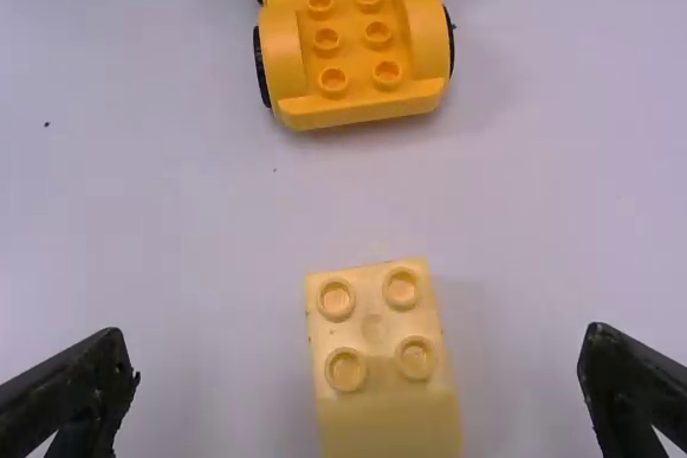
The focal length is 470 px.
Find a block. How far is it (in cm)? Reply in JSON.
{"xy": [381, 363], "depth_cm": 10.4}
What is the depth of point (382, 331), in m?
0.11
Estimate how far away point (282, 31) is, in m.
0.14
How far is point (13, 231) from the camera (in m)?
0.14
